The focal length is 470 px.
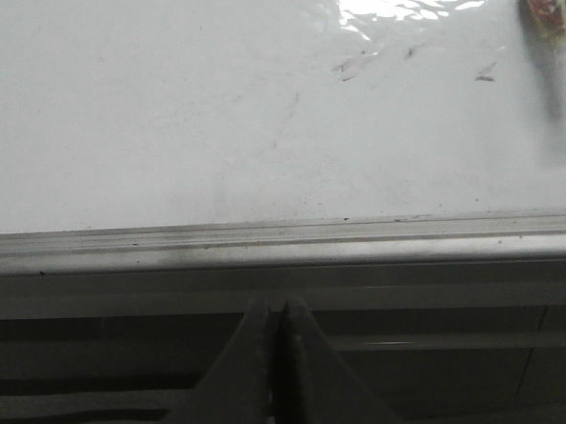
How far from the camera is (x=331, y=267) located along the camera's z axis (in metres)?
0.202

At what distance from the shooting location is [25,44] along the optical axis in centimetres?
22.9

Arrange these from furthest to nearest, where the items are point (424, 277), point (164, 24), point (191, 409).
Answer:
point (164, 24)
point (424, 277)
point (191, 409)

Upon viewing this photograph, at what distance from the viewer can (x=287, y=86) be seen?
21.6 centimetres

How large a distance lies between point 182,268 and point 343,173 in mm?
83

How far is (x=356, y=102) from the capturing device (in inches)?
8.32

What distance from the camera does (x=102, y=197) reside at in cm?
21.8

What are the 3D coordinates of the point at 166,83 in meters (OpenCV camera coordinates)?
(-0.056, -0.061, 0.222)

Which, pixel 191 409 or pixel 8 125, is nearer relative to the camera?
pixel 191 409

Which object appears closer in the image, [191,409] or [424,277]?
[191,409]

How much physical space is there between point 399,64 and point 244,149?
8.0 cm

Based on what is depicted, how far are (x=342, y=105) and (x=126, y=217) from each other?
0.111 metres

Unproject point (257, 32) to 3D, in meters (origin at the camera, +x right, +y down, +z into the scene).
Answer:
(-0.012, -0.085, 0.220)

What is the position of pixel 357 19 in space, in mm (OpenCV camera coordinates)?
(35, -89, 216)

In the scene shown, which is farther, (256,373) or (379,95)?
(379,95)

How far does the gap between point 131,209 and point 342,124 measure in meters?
0.104

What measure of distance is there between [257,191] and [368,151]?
0.052 m

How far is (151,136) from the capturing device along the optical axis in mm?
219

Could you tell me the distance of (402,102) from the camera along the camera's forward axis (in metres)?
0.209

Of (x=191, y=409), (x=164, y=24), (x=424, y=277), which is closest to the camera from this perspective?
(x=191, y=409)

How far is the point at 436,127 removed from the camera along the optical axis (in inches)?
8.10

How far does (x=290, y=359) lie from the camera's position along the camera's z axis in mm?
87

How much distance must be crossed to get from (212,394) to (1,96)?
217 mm
